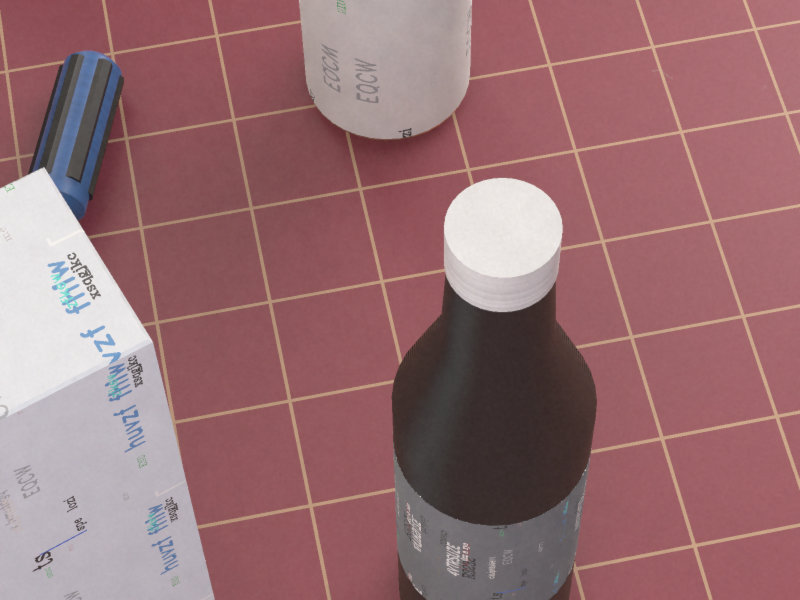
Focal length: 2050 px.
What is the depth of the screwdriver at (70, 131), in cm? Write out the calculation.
Physical span ≈ 2.6 cm
Edge pixels: (43, 123), (107, 142)
Apparent span = √((107 - 43)² + (142 - 123)²) = 67 px
Depth = focal length · physical span / apparent span = 2050 · 2.6 / 67 = 79.6 cm
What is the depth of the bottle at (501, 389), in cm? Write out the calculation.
Physical span ≈ 5.8 cm
Edge pixels: (393, 389), (595, 389)
Apparent span = 595 - 393 = 202 px
Depth = focal length · physical span / apparent span = 2050 · 5.8 / 202 = 58.9 cm
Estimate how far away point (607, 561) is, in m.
0.722
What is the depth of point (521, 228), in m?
0.520
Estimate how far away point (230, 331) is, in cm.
77.2
